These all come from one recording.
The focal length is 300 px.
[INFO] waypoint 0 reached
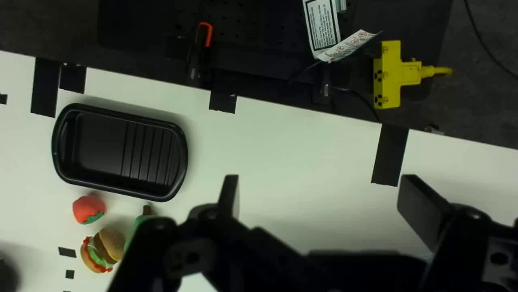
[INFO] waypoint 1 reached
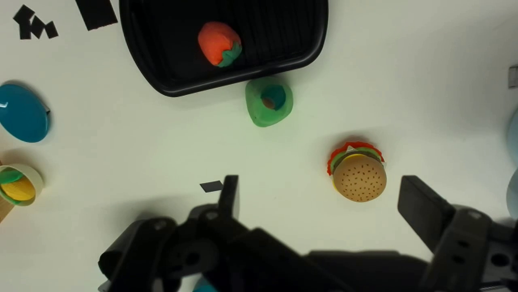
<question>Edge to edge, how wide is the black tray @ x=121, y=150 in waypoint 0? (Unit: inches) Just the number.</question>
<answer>6.0</answer>
